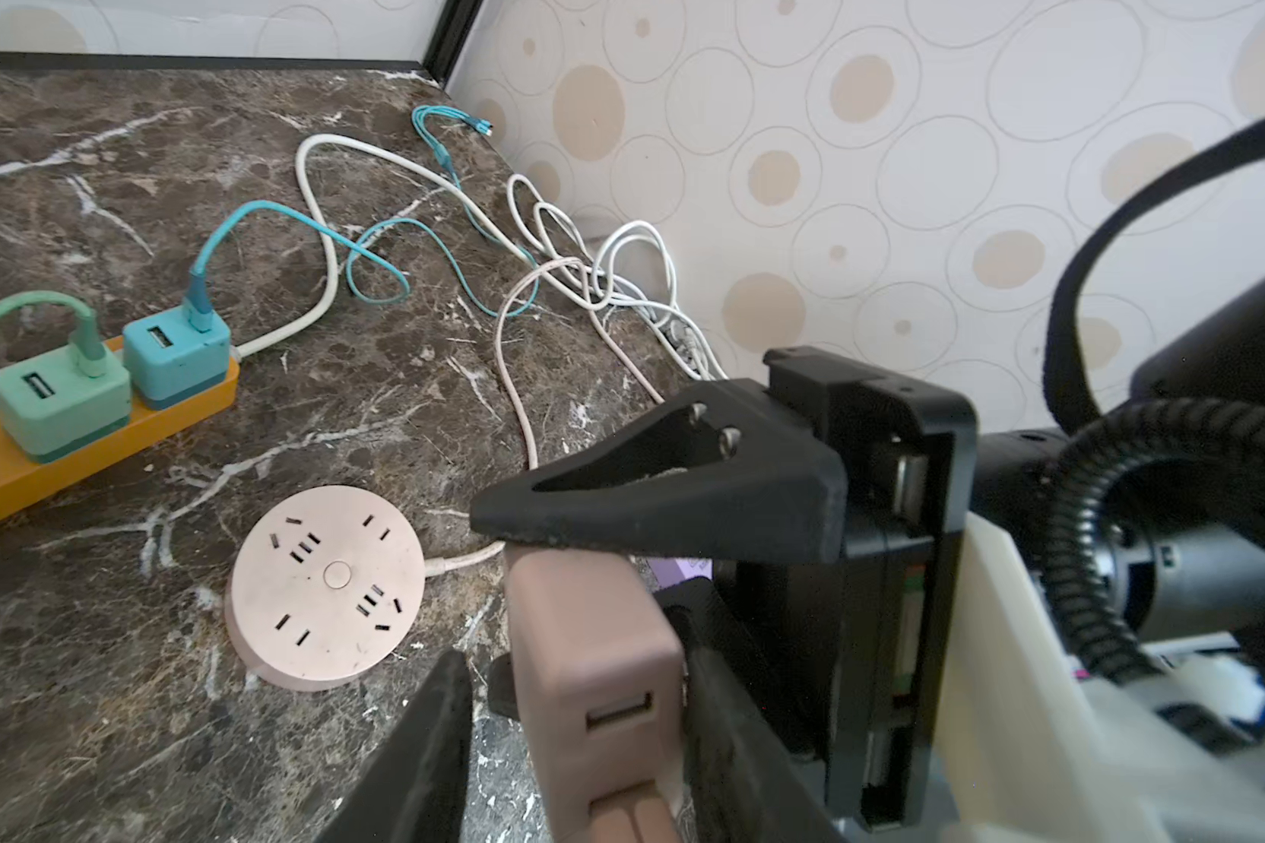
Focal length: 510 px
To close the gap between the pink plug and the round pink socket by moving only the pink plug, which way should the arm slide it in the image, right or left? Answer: left
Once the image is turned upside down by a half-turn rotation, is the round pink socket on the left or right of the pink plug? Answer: right
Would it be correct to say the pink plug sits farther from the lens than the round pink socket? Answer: no
